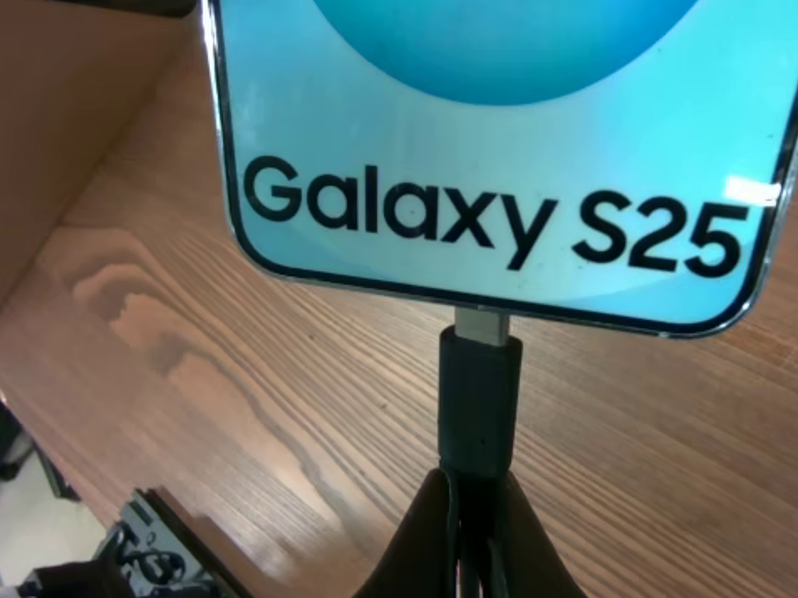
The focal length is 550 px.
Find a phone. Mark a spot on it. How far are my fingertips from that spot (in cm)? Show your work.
Where the fingertips would meet: pixel (471, 494), depth ≈ 9.5 cm
Phone: pixel (505, 153), depth ≈ 6.2 cm
Forward = object depth − fingertip depth = 6.2 − 9.5 = -3.3 cm
Right of the fingertips ≈ 0.4 cm
Down from the fingertips ≈ -5.1 cm
Straight-line distance = √(forward² + right² + down²) = √((-3.3)² + 0.4² + (-5.1)²) = 6.1 cm
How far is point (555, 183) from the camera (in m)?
0.06
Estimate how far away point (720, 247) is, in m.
0.06
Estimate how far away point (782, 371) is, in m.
0.35
